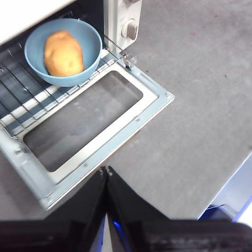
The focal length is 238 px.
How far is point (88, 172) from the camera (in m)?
0.382
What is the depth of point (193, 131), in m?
0.454
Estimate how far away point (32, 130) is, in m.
0.464
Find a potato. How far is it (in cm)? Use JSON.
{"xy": [62, 53], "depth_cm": 39.4}
